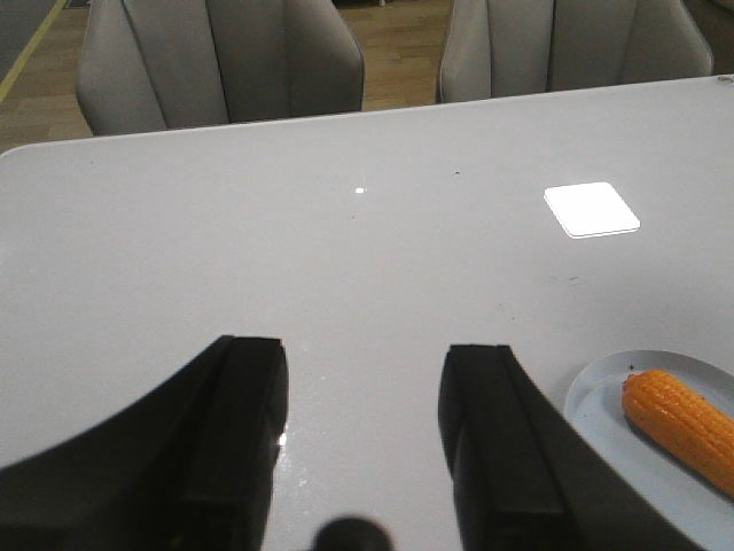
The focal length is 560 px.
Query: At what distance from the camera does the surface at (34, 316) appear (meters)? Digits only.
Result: 0.573
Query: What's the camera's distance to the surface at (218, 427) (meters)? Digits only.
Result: 0.088
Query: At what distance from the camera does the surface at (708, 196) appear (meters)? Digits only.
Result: 0.699
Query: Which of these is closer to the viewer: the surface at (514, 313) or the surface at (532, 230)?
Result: surface at (514, 313)
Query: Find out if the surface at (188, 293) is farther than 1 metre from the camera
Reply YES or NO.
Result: NO
